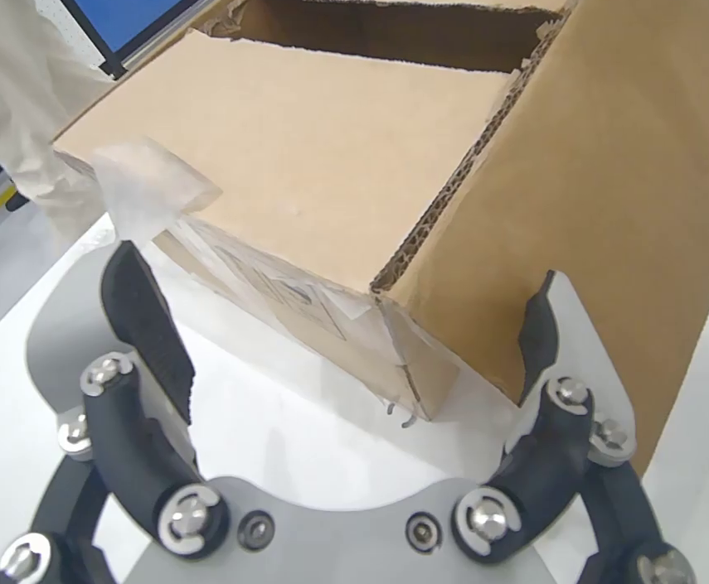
Euclidean distance the spot at pixel <530, 202> to the spot at pixel <264, 319> (cm): 21.5
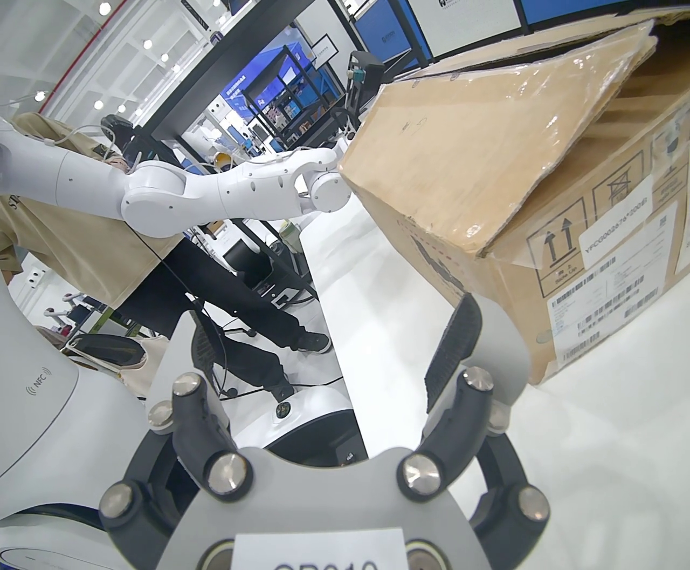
Euclidean distance the spot at pixel <563, 397> to the spot at pixel <349, 178> (cm): 28.5
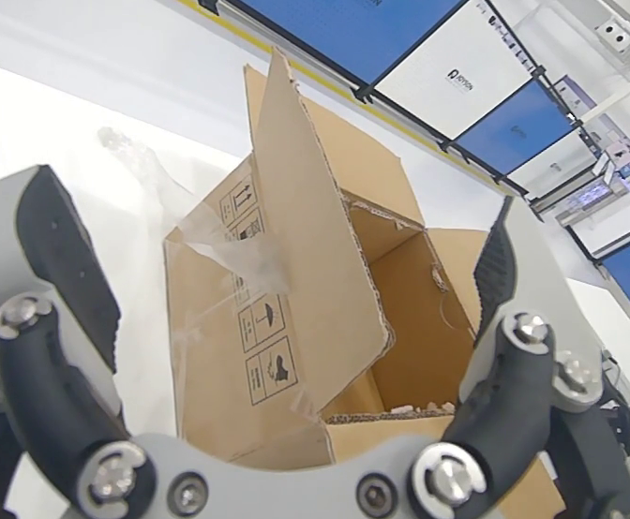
Euclidean distance the spot at pixel <350, 346> to the spot at pixel <195, 413> (cm): 21.5
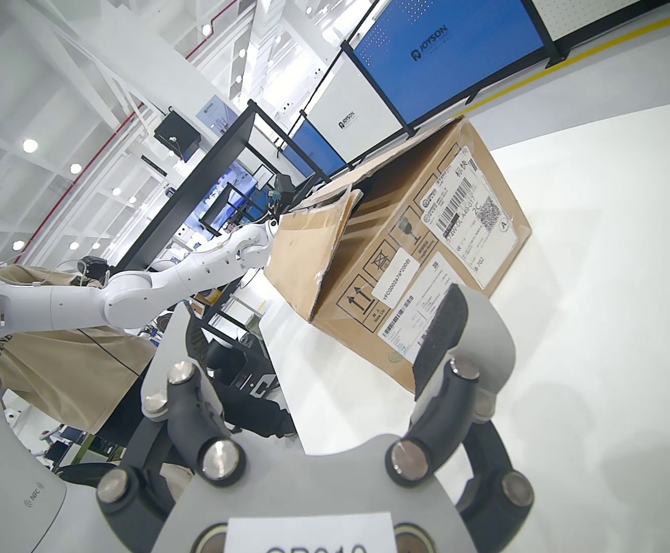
Euclidean distance the spot at pixel <65, 344> to the spot at pixel <506, 288> (cm): 110.7
